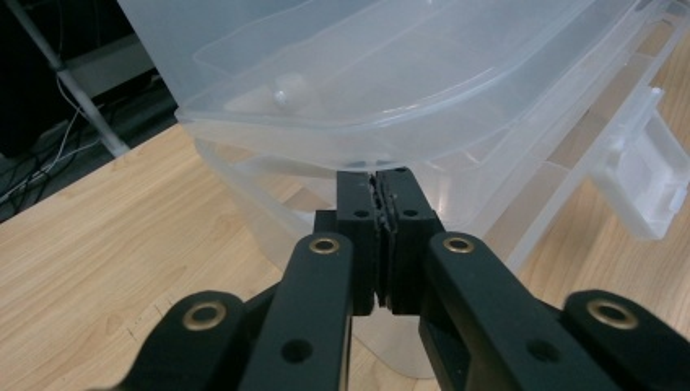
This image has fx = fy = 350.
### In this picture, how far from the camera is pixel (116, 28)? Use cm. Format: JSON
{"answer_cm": 154.6}

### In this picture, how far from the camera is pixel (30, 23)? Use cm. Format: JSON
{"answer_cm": 111.2}

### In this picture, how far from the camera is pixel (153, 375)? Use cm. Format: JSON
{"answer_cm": 4.7}

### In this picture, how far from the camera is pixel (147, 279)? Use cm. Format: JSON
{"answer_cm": 26.3}

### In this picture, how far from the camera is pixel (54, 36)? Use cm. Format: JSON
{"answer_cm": 136.6}

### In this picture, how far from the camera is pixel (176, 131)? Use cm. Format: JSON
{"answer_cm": 39.5}

